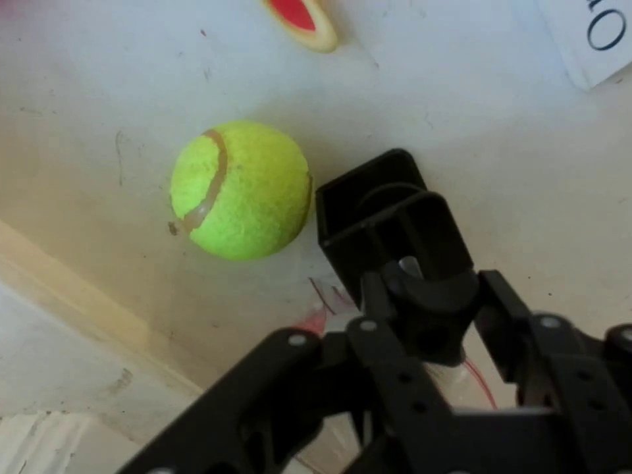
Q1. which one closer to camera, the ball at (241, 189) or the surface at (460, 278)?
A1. The surface at (460, 278)

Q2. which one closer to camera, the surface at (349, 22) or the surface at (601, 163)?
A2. The surface at (349, 22)

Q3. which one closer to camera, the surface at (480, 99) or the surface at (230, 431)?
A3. The surface at (230, 431)

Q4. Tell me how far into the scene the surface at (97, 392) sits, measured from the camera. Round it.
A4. 21 cm

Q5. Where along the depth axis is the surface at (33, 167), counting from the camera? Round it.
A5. 24 cm

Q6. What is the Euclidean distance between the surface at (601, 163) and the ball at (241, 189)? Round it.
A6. 20 cm

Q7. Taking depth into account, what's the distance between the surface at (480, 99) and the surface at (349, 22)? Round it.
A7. 7 cm

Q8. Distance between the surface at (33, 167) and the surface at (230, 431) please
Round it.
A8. 21 cm

